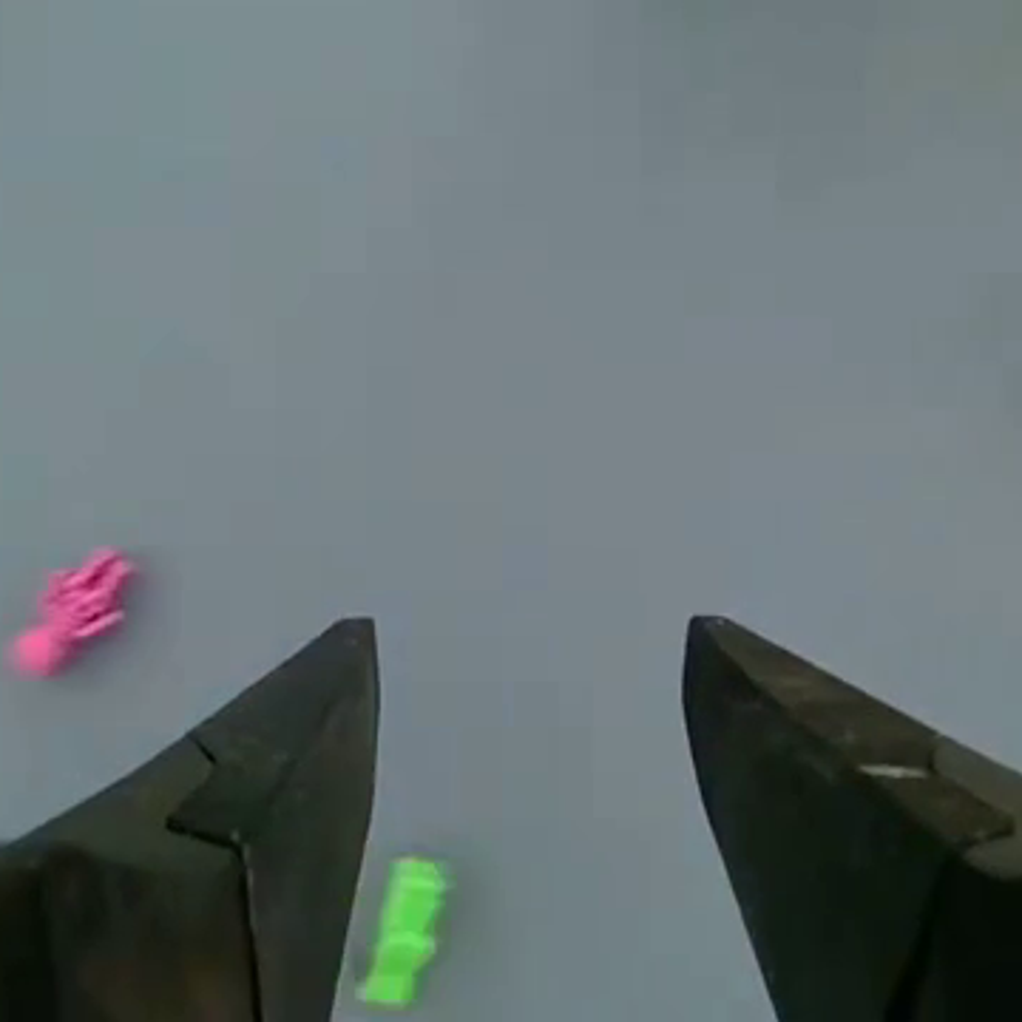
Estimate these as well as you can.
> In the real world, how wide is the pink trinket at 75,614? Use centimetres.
The pink trinket at 75,614 is approximately 1.8 centimetres in width.
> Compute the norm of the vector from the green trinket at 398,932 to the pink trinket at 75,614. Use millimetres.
A straight line from the green trinket at 398,932 to the pink trinket at 75,614 would be 107 millimetres long.
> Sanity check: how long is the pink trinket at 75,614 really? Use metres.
From one end to the other, the pink trinket at 75,614 is roughly 0.035 metres.
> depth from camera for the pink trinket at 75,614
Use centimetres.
Along the camera's viewing axis, the pink trinket at 75,614 is 22.3 centimetres out.
